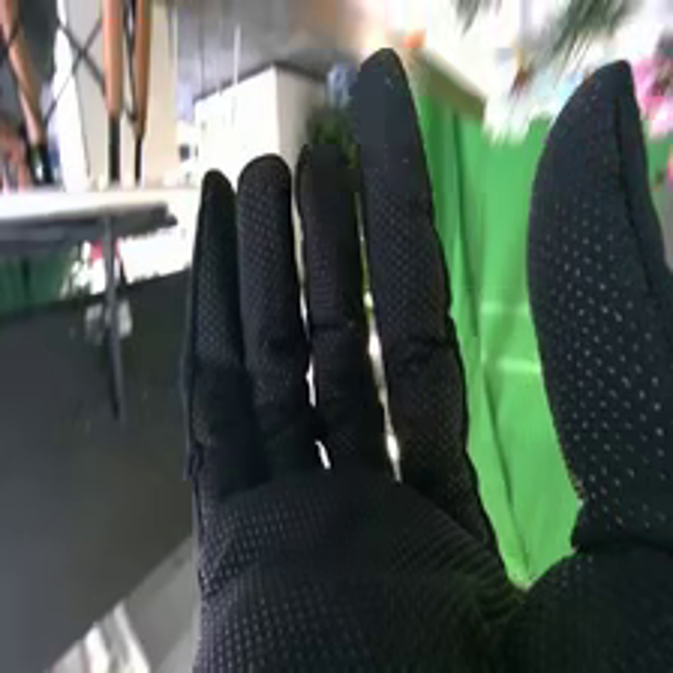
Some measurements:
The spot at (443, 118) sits 141 cm from the camera.
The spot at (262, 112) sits 325 cm from the camera.
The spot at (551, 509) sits 124 cm from the camera.
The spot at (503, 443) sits 130 cm from the camera.
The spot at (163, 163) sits 211 cm from the camera.
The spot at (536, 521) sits 127 cm from the camera.
